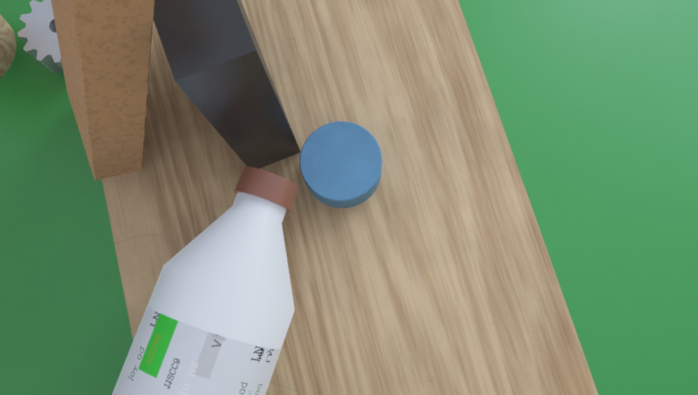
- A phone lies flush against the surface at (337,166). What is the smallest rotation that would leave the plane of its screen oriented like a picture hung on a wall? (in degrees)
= 90
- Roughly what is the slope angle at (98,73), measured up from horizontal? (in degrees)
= 90
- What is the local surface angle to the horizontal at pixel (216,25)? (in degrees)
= 0
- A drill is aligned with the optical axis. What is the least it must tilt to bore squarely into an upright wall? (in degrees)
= 78
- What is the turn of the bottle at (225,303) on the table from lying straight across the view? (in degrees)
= 71
